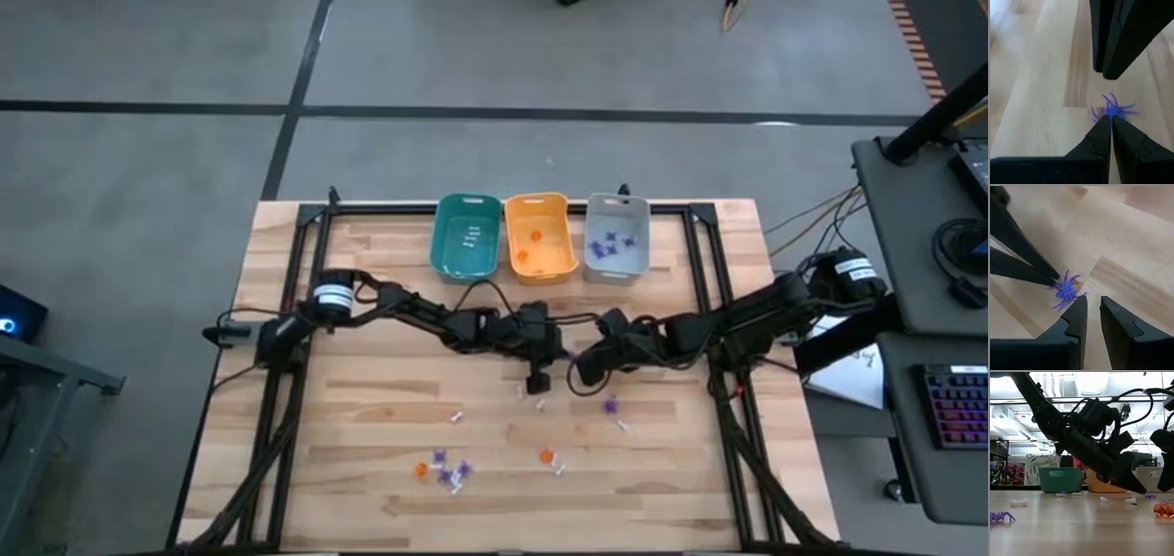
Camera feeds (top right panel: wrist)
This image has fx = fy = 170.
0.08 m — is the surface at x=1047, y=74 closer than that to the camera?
no

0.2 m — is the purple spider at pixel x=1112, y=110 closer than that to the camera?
yes

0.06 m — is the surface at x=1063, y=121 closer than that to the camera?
no

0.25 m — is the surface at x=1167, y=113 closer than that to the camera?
yes

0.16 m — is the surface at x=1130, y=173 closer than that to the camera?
yes

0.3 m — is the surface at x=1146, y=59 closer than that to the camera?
yes

